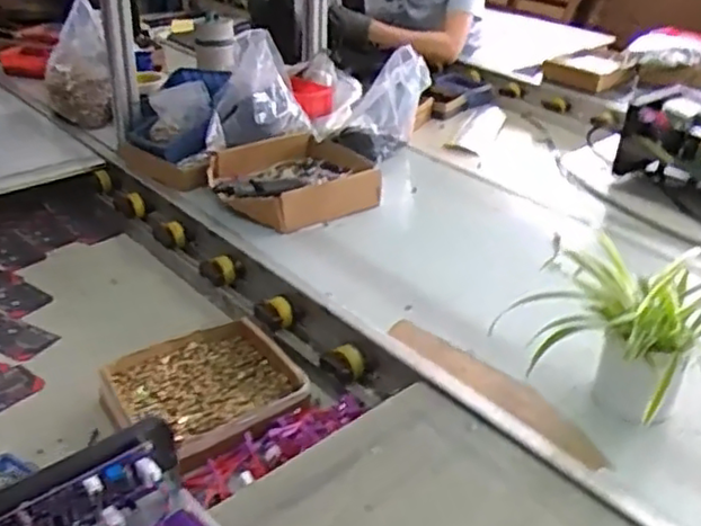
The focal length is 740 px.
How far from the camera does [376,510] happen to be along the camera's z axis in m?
0.721

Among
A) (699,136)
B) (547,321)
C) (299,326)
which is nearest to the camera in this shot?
(547,321)

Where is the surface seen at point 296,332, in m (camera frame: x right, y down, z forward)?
(-0.077, 0.100, 1.066)

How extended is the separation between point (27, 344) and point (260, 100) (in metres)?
0.590

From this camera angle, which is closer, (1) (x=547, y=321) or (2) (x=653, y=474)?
(2) (x=653, y=474)

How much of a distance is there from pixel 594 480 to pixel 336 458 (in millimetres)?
268

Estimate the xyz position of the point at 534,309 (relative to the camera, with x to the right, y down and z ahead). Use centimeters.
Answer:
(22.4, 5.6, 89.4)

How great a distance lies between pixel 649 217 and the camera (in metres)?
1.358

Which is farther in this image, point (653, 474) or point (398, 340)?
point (398, 340)

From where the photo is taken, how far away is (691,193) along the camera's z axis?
1401 mm

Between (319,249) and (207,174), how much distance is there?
262mm

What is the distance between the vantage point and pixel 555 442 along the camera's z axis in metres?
0.806

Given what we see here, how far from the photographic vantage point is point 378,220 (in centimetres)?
139.5

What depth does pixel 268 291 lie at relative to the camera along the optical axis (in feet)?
3.717

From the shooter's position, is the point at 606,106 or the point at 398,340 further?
the point at 606,106

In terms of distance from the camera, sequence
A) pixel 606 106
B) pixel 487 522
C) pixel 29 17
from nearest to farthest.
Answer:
1. pixel 487 522
2. pixel 606 106
3. pixel 29 17

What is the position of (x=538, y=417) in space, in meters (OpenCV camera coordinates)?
(0.213, 0.175, 0.839)

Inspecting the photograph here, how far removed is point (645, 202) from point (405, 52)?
22.57 inches

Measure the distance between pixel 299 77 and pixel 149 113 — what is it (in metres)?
0.341

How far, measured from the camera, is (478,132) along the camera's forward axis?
198.5 centimetres

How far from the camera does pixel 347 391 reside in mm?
927

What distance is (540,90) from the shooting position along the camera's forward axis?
2.054 m

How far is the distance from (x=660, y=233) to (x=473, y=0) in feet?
3.778
